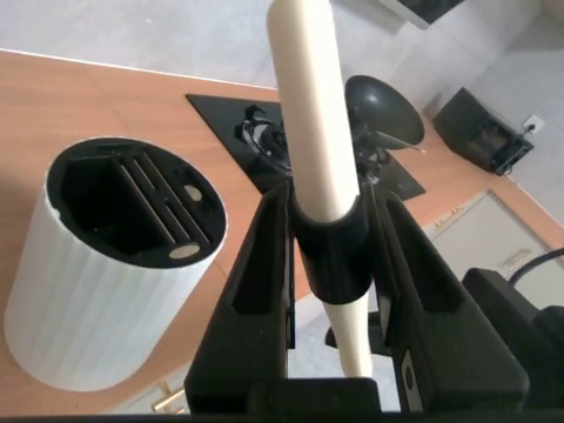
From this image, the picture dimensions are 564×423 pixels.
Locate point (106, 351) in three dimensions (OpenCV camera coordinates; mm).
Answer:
(-150, 120, 331)

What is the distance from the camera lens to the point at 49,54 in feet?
2.204

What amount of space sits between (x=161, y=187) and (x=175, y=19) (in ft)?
2.034

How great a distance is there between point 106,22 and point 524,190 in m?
1.660

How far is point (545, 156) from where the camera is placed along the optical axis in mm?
1538

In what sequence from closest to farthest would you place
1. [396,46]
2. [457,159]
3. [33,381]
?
[33,381] < [396,46] < [457,159]

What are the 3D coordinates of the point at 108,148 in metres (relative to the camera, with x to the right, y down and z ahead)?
(-0.136, -0.050, 0.308)

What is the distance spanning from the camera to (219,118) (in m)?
0.836

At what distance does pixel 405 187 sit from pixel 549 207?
890 millimetres

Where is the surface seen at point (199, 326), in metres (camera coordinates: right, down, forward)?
(-0.100, 0.139, 0.464)

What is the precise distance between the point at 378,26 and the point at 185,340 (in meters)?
1.142

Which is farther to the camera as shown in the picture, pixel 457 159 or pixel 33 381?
pixel 457 159

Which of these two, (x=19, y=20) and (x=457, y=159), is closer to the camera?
(x=19, y=20)

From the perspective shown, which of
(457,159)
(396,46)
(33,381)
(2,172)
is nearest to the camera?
(33,381)

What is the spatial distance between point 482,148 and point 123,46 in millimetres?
1423

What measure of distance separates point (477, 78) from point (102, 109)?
170.7cm

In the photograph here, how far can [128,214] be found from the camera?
0.985 ft

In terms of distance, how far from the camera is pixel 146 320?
1.027 feet

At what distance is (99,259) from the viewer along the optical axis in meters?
0.254

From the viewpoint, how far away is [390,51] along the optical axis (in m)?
1.333

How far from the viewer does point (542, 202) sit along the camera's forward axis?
1553mm

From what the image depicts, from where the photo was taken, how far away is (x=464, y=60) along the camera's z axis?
1644 mm
